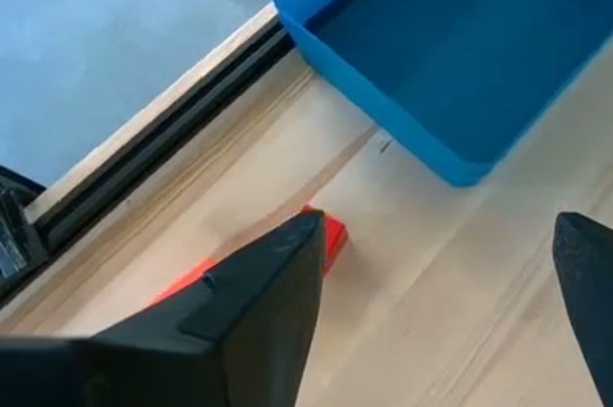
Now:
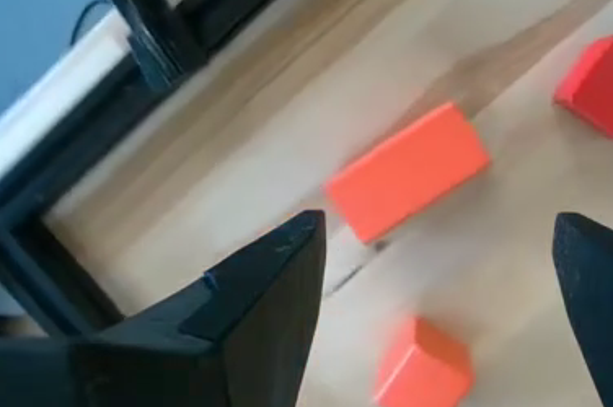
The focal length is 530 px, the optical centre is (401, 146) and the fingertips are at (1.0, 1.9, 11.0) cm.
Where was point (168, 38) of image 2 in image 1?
[23, 242]
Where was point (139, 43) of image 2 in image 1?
[2, 246]
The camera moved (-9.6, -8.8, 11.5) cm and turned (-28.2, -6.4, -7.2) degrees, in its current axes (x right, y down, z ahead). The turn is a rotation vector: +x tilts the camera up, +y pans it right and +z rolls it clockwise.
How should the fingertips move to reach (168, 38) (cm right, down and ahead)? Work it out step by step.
Same point in image 1: (23, 242)
Lens distortion: small
Without the rotation = (23, 242) rotated by (28.2, 6.4, 7.2) degrees = (97, -68)
Disparity in y = -68 - 38 = -106 px
Pixels from centre = -68 - 146 = -214 px
Depth = (focal length * move down - pixels from centre * move ahead) / disparity = (530 * (-8.8) - (-214) * 11.5) / (-106) = (-4664 - (-2461)) / (-106) = -2203 / (-106) = 20.8 cm
Right of the camera = (x - centre x) * depth / focal length = (168 - 401) * 20.8 / 530 = -9.1 cm
Down from the camera = (y - centre y) * depth / focal length = (38 - 146) * 20.8 / 530 = -4.2 cm
From the fingertips = (right, down, depth) - fingertips = (-9.1, -4.2, 20.8) - (1.0, 1.9, 11.0) = (-10.1, -6.1, 9.8) cm
Between the fingers? no
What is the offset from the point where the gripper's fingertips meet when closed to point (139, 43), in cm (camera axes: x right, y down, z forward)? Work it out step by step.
Same point in image 1: (2, 246)
Lens distortion: small
Without the rotation = (2, 246) rotated by (28.2, 6.4, 7.2) degrees = (78, -66)
Disparity in y = -66 - 43 = -109 px
Pixels from centre = -66 - 146 = -212 px
Depth = (focal length * move down - pixels from centre * move ahead) / disparity = (530 * (-8.8) - (-212) * 11.5) / (-109) = (-4664 - (-2438)) / (-109) = -2226 / (-109) = 20.4 cm
Right of the camera = (x - centre x) * depth / focal length = (139 - 401) * 20.4 / 530 = -10.1 cm
Down from the camera = (y - centre y) * depth / focal length = (43 - 146) * 20.4 / 530 = -4.0 cm
From the fingertips = (right, down, depth) - fingertips = (-10.1, -4.0, 20.4) - (1.0, 1.9, 11.0) = (-11.1, -5.9, 9.4) cm
Between the fingers? no
